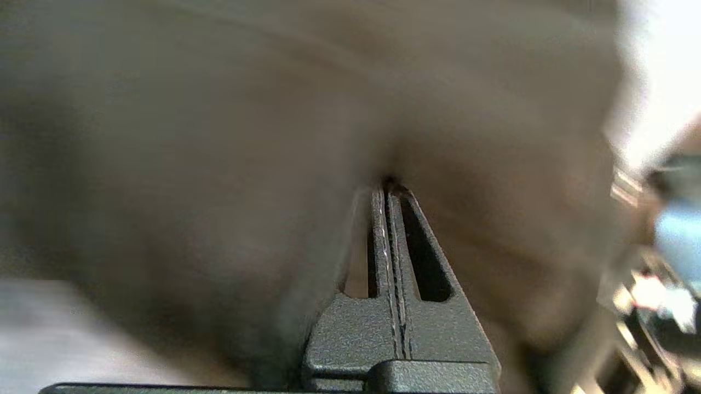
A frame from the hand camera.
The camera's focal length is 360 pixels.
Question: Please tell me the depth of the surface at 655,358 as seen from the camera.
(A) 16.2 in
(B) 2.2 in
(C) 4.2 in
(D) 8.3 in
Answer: (A)

